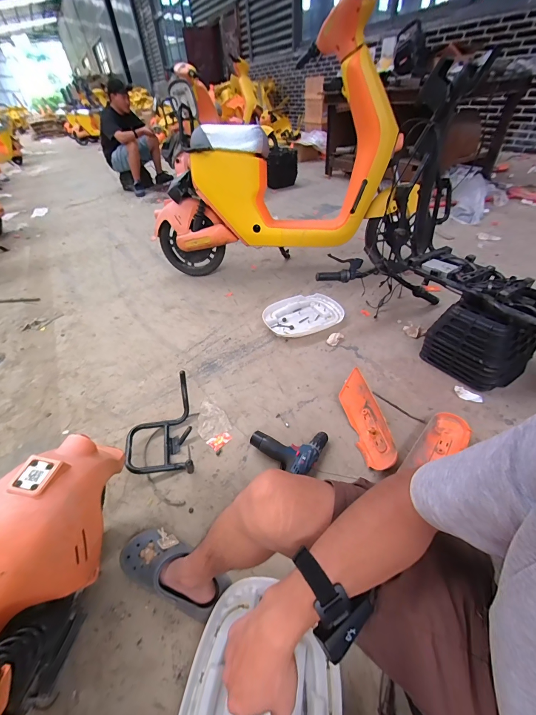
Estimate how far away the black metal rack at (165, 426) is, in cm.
91.5
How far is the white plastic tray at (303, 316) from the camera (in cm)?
139.3
